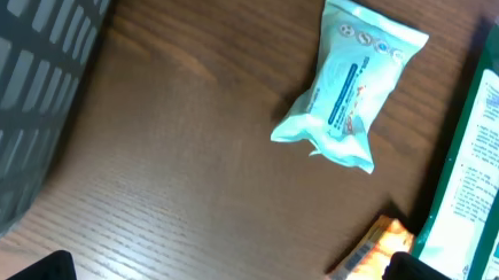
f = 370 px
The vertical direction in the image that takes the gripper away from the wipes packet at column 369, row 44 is down.
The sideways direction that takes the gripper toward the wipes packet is right.
